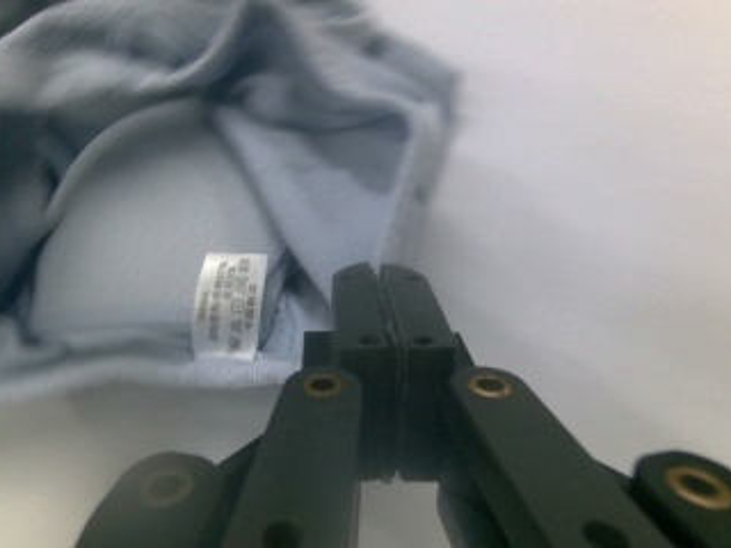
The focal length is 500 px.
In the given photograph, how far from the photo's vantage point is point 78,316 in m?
0.147

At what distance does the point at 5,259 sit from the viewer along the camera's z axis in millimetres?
157

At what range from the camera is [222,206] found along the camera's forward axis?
0.170 metres

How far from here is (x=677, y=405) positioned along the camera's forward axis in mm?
137

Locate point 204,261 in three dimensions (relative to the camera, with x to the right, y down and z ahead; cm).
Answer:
(-5.1, -0.4, 15.3)

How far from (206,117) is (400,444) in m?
0.153

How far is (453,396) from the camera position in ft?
0.232

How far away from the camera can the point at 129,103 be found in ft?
0.568

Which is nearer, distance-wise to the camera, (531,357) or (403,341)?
(403,341)

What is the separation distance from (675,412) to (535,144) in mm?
117

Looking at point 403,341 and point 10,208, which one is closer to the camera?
point 403,341

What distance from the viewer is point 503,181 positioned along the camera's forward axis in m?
0.198

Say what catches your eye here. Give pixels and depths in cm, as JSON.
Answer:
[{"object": "white care label", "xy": [227, 302], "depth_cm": 14.0}]

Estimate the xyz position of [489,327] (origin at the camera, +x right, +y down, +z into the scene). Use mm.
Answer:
(38, 17, 156)

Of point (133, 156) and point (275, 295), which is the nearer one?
point (275, 295)

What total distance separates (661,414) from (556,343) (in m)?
0.031

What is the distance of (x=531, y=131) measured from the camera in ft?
0.708

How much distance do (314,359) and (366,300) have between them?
1.6 centimetres
